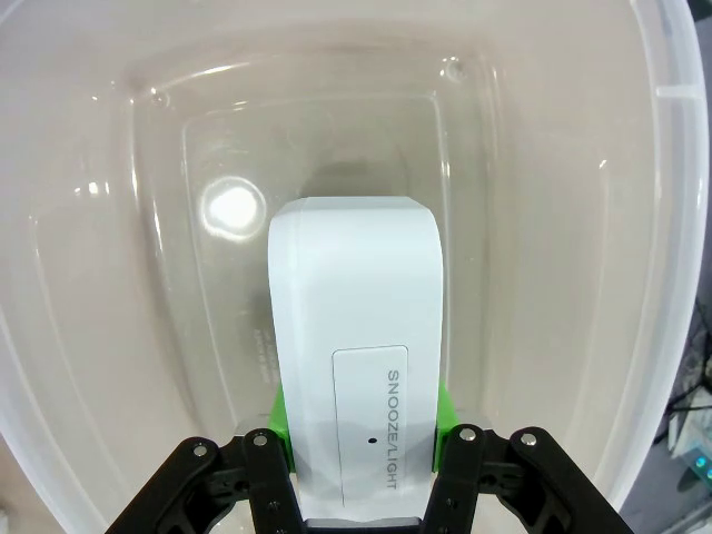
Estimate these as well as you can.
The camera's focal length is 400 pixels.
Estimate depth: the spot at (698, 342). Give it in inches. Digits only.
52.8
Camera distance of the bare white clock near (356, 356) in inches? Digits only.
4.4
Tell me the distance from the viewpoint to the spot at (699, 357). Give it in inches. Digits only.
53.9
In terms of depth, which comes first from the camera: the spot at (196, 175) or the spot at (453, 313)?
spot at (196, 175)
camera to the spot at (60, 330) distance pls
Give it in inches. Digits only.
7.2
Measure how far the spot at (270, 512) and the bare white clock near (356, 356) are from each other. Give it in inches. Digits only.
1.9
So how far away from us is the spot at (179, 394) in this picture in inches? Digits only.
7.9
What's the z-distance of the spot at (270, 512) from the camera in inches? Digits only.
3.3
